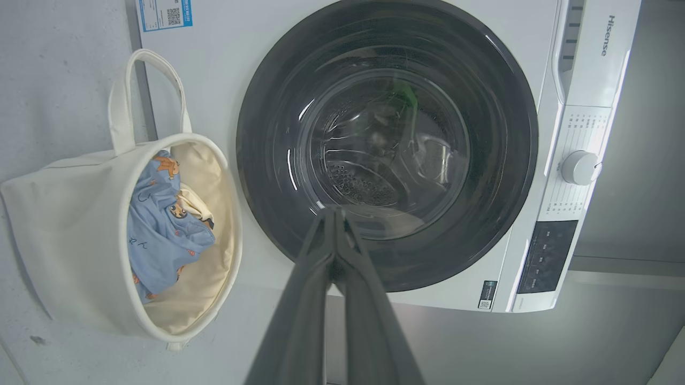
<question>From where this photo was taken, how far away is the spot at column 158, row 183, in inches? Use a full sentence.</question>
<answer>The range from the camera to the spot at column 158, row 183 is 13.3 in.</answer>
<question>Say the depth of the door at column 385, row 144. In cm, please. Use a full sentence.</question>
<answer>The estimated depth of the door at column 385, row 144 from the camera is 48.3 cm.</answer>
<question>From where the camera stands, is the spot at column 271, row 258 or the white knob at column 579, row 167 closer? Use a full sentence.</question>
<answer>From the camera's viewpoint, the closer of the spot at column 271, row 258 and the white knob at column 579, row 167 is the white knob at column 579, row 167.</answer>
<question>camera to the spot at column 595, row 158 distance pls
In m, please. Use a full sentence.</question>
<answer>In this image, the depth of the spot at column 595, row 158 is roughly 0.382 m.</answer>
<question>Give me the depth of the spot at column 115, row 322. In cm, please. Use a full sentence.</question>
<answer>In camera coordinates, the spot at column 115, row 322 has a depth of 32.8 cm.</answer>
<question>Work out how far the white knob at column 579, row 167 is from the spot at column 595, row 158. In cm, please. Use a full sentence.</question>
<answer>The estimated distance from the spot at column 595, row 158 to the white knob at column 579, row 167 is 2.8 cm.</answer>
